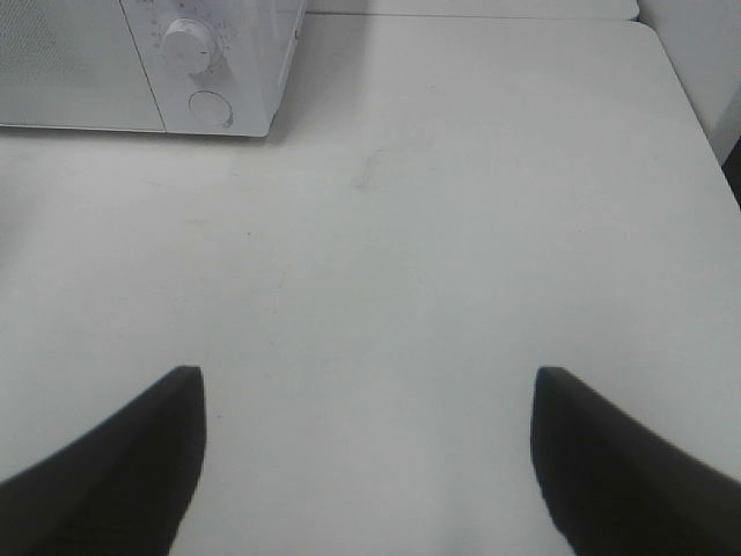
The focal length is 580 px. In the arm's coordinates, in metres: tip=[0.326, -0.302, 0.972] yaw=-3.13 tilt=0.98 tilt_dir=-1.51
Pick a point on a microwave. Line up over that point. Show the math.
Microwave: at (170, 66)
Spot straight below the gripper: below the picture
Gap right in the picture ≈ -0.159 m
Gap up in the picture ≈ 0.337 m
Picture right, in the arm's axes = (cos(yaw), sin(yaw)) = (cos(-3.13), sin(-3.13)) = (-1.000, -0.012)
Picture up, in the arm's axes = (-sin(yaw), cos(yaw)) = (0.012, -1.000)
Move = gap right × picture right + gap up × picture up = -0.159 × (-1.000, -0.012) + 0.337 × (0.012, -1.000) = (0.163, -0.335) m
Goal = tip + move = (0.326, -0.302) + (0.163, -0.335) = (0.489, -0.637) m
Length of the move = √(0.163² + (-0.335)²) = 0.373 m
Lined up before moving (within 0.02 m)? 0.373 ≥ 0.02, so no
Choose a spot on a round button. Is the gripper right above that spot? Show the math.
Round button: at (189, 43)
Spot straight below the gripper: below the picture
Gap right in the picture ≈ -0.137 m
Gap up in the picture ≈ 0.335 m
Picture right, in the arm's axes = (cos(yaw), sin(yaw)) = (cos(-3.13), sin(-3.13)) = (-1.000, -0.012)
Picture up, in the arm's axes = (-sin(yaw), cos(yaw)) = (0.012, -1.000)
Move = gap right × picture right + gap up × picture up = -0.137 × (-1.000, -0.012) + 0.335 × (0.012, -1.000) = (0.141, -0.333) m
Goal = tip + move = (0.326, -0.302) + (0.141, -0.333) = (0.467, -0.635) m
Length of the move = √(0.141² + (-0.333)²) = 0.362 m
Lined up (within 0.02 m)? 0.362 ≥ 0.02, so no
